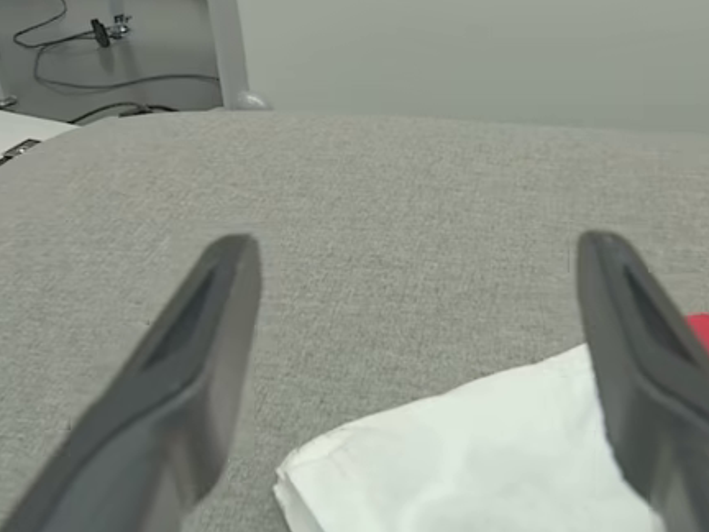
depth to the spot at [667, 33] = 0.591 m
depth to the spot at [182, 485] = 0.081 m
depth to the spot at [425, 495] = 0.224 m
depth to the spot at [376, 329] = 0.291 m
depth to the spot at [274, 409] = 0.265 m
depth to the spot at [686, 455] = 0.075 m
